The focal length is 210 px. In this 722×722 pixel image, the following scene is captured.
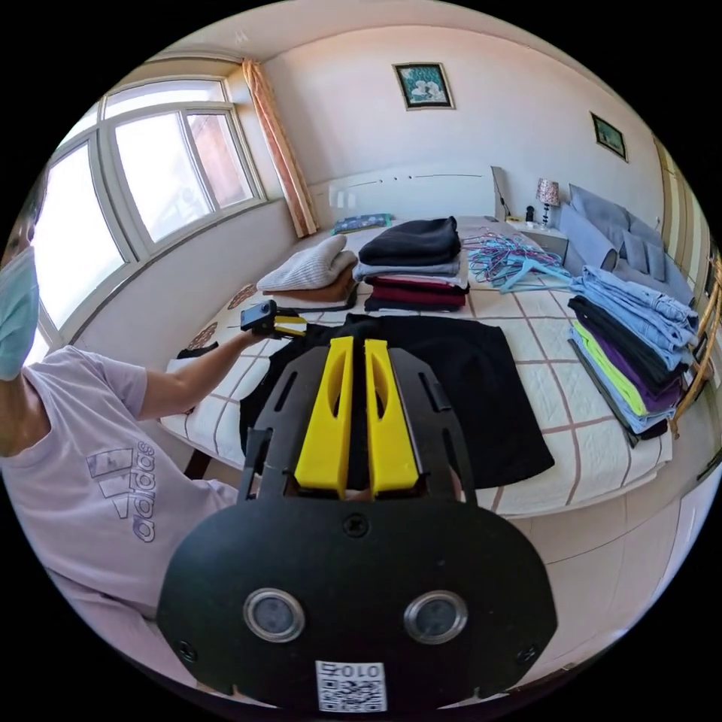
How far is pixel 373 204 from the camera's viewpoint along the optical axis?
1.412 metres

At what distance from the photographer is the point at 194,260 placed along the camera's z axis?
77.7 cm

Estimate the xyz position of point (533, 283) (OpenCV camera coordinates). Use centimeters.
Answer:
(58.3, -29.0, 54.2)

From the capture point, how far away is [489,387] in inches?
13.60

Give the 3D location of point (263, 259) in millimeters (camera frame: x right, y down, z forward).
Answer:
(-662, -733, 1228)

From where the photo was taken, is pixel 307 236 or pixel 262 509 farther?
pixel 307 236

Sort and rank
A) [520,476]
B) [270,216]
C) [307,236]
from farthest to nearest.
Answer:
[307,236], [270,216], [520,476]

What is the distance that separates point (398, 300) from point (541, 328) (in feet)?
1.270

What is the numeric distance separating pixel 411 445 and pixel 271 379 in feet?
1.553

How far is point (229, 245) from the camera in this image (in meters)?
0.962

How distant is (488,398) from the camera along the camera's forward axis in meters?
0.334

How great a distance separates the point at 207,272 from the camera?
0.867 meters

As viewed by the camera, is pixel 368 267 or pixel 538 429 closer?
pixel 538 429

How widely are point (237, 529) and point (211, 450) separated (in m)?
0.569

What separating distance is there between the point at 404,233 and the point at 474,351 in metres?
0.342

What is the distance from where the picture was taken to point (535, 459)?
0.241 m

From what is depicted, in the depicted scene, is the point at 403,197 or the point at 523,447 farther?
the point at 403,197

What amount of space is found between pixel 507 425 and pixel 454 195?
1.738 metres

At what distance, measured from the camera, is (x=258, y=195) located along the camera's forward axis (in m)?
1.268

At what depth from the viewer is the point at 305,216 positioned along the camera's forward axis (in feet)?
4.482

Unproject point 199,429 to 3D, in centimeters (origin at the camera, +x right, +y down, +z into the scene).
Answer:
(-43.7, 16.2, 45.7)

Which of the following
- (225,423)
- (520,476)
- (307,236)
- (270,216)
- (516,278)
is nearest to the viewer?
(520,476)

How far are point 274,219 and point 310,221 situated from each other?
303 millimetres
